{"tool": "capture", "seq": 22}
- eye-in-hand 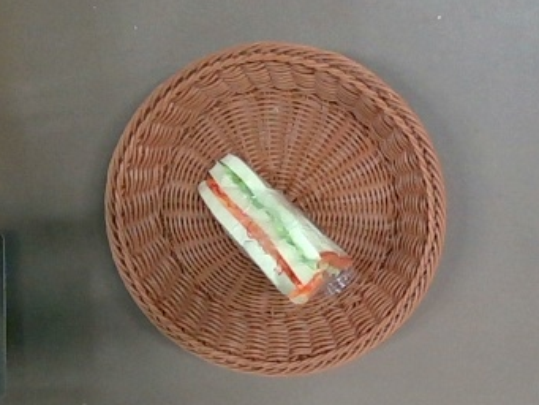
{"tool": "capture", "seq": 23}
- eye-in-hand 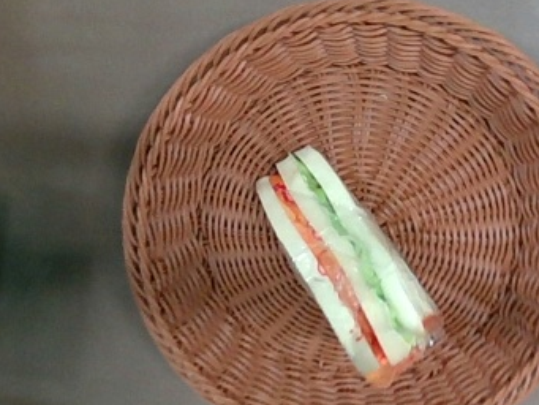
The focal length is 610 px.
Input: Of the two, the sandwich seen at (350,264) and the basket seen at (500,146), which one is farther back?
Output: the basket
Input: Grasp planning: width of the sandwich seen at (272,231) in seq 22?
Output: roughly 53 mm
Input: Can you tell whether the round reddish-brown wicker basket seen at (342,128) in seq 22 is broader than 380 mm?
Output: no
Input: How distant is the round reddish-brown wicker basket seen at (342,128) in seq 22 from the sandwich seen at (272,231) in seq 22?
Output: roughly 124 mm
